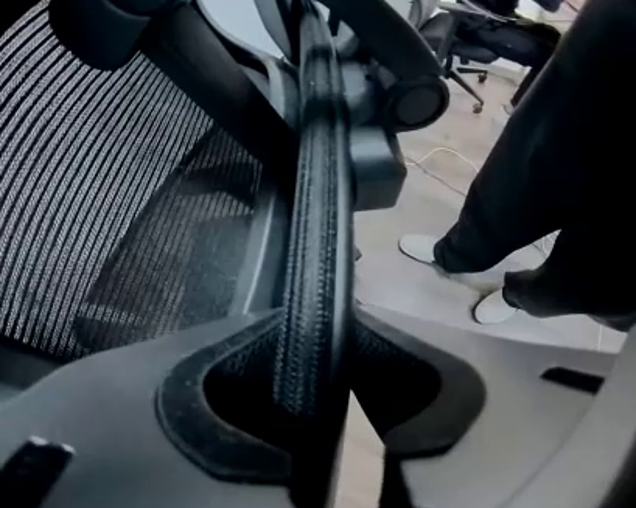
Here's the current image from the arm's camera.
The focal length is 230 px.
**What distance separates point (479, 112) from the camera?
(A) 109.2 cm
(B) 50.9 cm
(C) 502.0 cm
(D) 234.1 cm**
A

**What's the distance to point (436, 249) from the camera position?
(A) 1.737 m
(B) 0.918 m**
B

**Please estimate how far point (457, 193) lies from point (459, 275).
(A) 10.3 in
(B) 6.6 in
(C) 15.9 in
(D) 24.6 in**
C

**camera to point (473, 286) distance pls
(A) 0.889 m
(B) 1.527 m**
A

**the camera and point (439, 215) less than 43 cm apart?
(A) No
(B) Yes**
A

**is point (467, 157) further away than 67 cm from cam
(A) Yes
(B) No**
A

